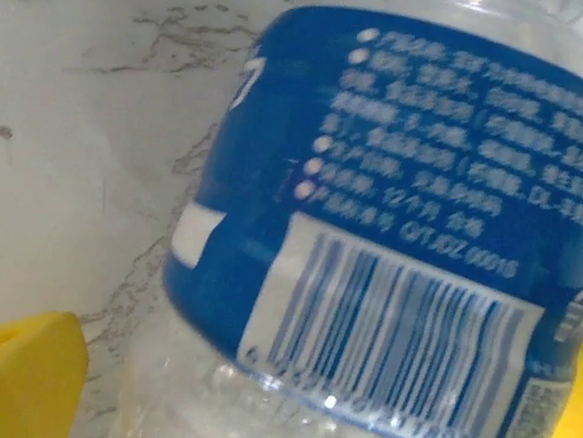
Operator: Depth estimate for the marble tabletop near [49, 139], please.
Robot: About 0.098 meters from the camera.
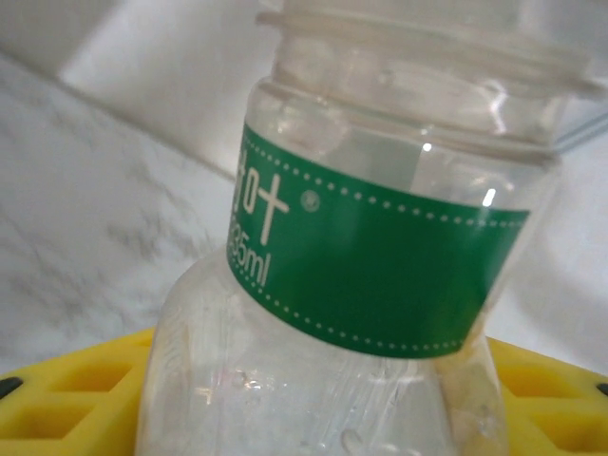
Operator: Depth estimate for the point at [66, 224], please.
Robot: About 0.346 meters from the camera.
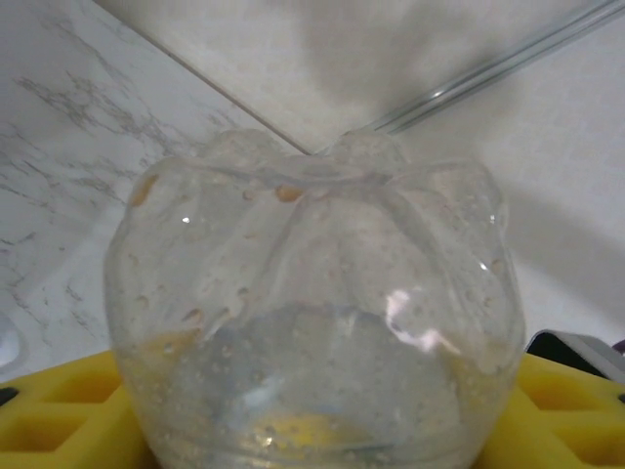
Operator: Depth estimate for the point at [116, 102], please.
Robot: About 0.402 meters from the camera.
